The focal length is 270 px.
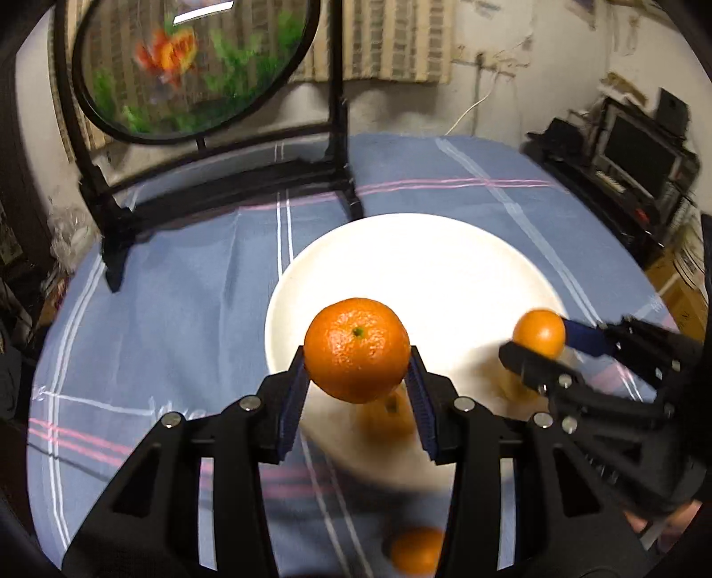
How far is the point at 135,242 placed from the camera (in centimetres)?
31.1

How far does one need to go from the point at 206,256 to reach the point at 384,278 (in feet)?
0.66

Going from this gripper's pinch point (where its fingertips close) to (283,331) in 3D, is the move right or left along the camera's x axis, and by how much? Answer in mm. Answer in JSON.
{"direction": "left", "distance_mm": 53}

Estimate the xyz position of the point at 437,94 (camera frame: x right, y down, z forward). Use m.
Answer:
(0.305, -0.707, 0.825)

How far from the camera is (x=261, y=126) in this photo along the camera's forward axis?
0.80m

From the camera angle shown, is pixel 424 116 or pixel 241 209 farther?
pixel 424 116

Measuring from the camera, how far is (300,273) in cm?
22.8

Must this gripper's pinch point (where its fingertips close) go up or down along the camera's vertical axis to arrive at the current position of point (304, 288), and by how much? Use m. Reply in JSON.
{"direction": "up", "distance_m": 0.029}

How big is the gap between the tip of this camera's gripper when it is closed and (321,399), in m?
0.06

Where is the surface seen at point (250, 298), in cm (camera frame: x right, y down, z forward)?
(-9.9, 1.5, 24.2)

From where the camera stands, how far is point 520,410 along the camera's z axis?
0.520 ft

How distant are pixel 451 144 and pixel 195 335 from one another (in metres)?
0.53

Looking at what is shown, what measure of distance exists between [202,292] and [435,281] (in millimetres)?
230

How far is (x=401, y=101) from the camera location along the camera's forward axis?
0.83 meters

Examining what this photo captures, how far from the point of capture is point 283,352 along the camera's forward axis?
0.18m

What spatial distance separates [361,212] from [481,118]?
3.243 feet

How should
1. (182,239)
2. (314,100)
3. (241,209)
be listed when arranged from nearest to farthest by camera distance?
(182,239) < (241,209) < (314,100)

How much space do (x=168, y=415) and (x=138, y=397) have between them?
182 mm

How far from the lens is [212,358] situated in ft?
0.66

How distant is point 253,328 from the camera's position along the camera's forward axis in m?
0.22

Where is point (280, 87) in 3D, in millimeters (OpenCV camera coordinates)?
(-85, -217, 240)

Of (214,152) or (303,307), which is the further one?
(214,152)

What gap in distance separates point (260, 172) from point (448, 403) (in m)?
0.33

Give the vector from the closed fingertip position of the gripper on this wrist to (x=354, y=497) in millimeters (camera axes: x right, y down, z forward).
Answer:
(-1, 105, 7)

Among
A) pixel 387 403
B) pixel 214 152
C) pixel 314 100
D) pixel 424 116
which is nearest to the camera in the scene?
pixel 387 403

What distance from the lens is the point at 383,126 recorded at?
0.90m
